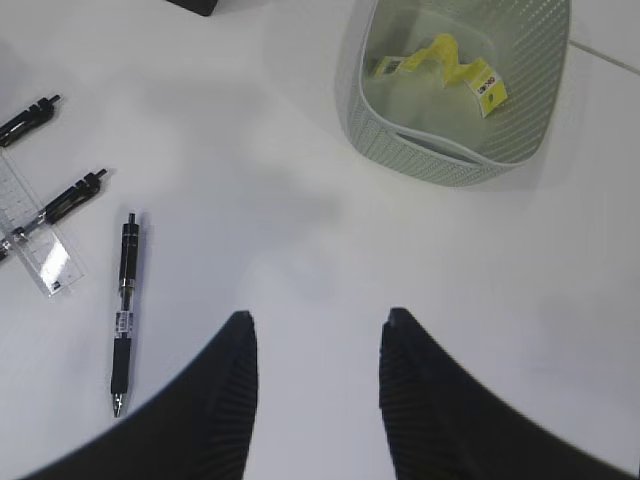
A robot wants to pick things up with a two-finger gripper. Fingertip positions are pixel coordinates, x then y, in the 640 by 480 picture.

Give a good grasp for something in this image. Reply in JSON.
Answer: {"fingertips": [[102, 310], [150, 308]]}

